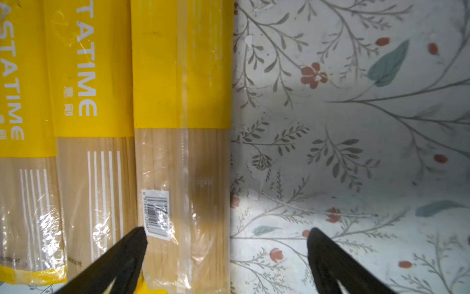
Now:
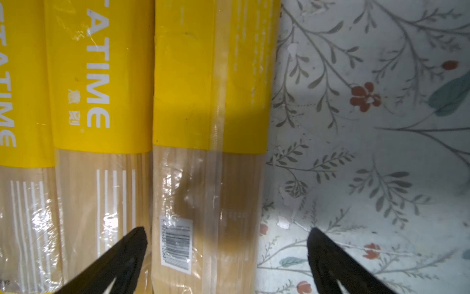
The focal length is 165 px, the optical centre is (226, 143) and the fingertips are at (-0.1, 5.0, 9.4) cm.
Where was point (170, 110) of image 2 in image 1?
[144, 96]
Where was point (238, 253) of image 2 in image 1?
[207, 218]
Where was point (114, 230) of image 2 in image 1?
[103, 203]
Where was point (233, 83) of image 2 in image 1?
[193, 70]
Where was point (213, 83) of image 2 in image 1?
[177, 72]
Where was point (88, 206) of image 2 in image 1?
[82, 183]
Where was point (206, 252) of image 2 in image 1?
[181, 220]
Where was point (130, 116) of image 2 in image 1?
[113, 105]
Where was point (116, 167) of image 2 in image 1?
[103, 148]
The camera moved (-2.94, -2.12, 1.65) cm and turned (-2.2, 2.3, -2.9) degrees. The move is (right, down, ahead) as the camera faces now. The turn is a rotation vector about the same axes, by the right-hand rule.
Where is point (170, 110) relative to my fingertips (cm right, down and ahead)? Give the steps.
Same point in image 1: (144, 96)
Lens distortion: small
With the camera's turn undone = (144, 96) rotated by (2.2, -2.3, 2.9) degrees = (137, 84)
Disparity in x = 137 - 170 = -33 px
Pixels from centre = 137 - 226 = -89 px
Depth = (focal length * move right - pixels from centre * move ahead) / disparity = (165 * (-2.94) - (-89) * 1.65) / (-33) = (-485.1 - (-146.85)) / (-33) = -338.25 / (-33) = 10.2 cm
Right of the camera = (x - centre x) * depth / focal length = (170 - 226) * 10.2 / 165 = -3.5 cm
Down from the camera = (y - centre y) * depth / focal length = (110 - 143) * 10.2 / 165 = -2.0 cm
Offset = (right, down, depth) - fingertips = (-3.5, -2.0, 10.2) - (-0.1, 5.0, 9.4) = (-3.4, -7.0, 0.8) cm
Between the fingers? no
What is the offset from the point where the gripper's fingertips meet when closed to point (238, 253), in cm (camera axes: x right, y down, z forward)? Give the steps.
Same point in image 1: (207, 218)
Lens distortion: small
With the camera's turn undone = (207, 218) rotated by (2.2, -2.3, 2.9) degrees = (197, 210)
Disparity in y = 210 - 253 = -43 px
Pixels from centre = 210 - 143 = 67 px
Depth = (focal length * move down - pixels from centre * move ahead) / disparity = (165 * (-2.12) - 67 * 1.65) / (-43) = (-349.8 - 110.55) / (-43) = -460.35 / (-43) = 10.7 cm
Right of the camera: about 0.8 cm
Down from the camera: about 6.7 cm
Offset = (right, down, depth) - fingertips = (0.8, 6.7, 10.7) - (-0.1, 5.0, 9.4) = (0.9, 1.7, 1.3) cm
Between the fingers? no
